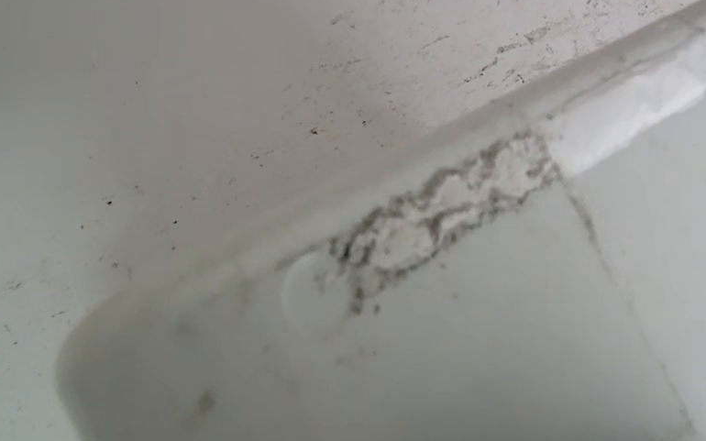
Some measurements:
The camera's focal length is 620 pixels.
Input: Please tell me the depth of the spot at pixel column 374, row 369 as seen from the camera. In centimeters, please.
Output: 8.1 centimeters from the camera.
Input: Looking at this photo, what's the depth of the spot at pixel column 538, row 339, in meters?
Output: Depth: 0.088 meters.
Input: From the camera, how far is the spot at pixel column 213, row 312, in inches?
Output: It's about 3.1 inches away.
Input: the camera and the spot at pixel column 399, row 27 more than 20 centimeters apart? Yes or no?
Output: Yes
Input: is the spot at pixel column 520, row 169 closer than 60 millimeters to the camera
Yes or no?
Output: No
